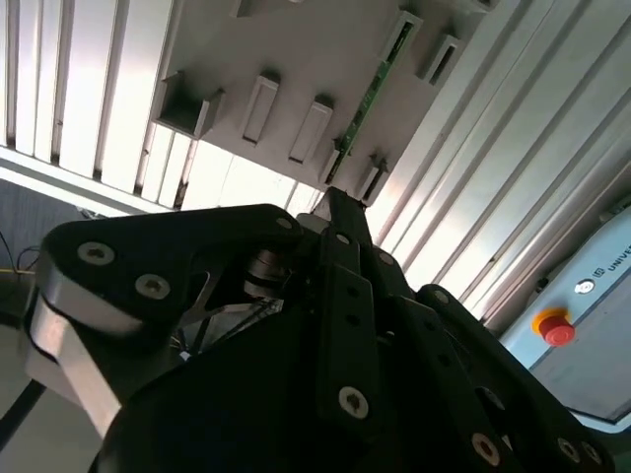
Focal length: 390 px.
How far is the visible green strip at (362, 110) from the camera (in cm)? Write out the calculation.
True span ≈ 13.5 cm
Edges: (325, 183), (408, 23)
Apparent span = √((408 - 325)² + (183 - 23)²) = 180 px
Distance from the camera = focal length · true span / apparent span = 390 · 13.5 / 180 = 29.2 cm
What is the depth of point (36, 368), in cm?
8.5
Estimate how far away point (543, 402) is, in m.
0.093
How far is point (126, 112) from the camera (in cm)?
34.1
